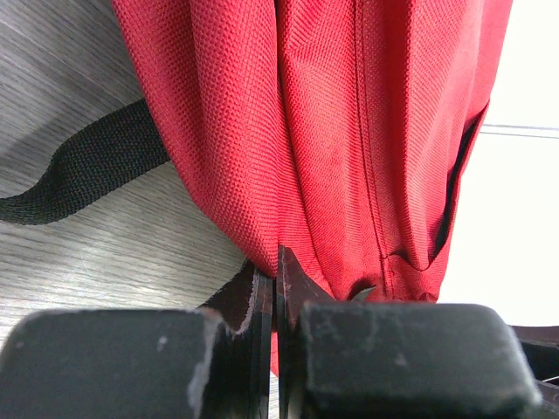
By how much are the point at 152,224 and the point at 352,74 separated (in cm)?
11.2

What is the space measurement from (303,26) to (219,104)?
0.043 m

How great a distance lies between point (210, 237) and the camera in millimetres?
200

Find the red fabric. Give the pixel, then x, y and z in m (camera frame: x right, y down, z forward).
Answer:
[348, 131], at (0.028, -0.033, 0.142)

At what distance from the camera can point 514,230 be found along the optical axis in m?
0.767

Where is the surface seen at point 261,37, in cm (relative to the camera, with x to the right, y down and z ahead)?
(-0.5, -4.7, 9.2)

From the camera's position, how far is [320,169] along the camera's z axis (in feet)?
0.471

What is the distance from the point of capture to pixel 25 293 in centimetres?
12.6

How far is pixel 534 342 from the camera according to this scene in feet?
0.618

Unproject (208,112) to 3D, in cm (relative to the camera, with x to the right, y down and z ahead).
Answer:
(-2.0, -2.7, 9.5)

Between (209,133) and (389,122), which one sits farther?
(389,122)

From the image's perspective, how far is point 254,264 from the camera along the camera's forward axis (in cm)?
11.7

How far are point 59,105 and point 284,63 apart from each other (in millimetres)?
83

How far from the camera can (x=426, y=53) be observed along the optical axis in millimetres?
120

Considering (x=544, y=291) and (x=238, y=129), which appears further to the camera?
(x=544, y=291)

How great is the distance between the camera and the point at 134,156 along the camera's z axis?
127 mm

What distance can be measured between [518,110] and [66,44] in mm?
936

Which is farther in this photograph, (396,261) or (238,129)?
(396,261)
